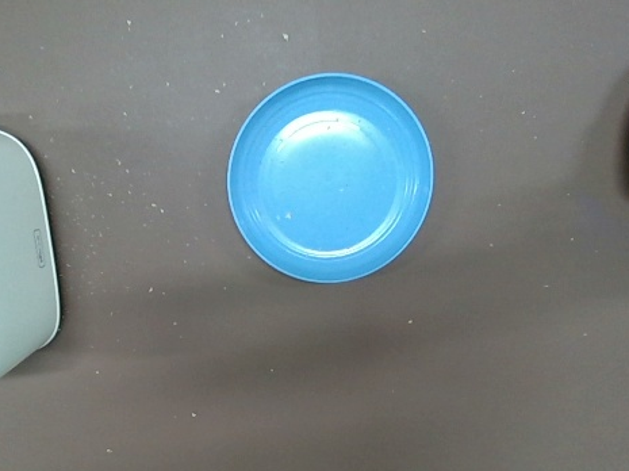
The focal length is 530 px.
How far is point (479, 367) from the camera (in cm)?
58.4
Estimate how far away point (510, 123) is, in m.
0.512
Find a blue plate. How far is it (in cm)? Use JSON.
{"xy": [332, 160], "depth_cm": 51.7}
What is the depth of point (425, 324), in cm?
57.1
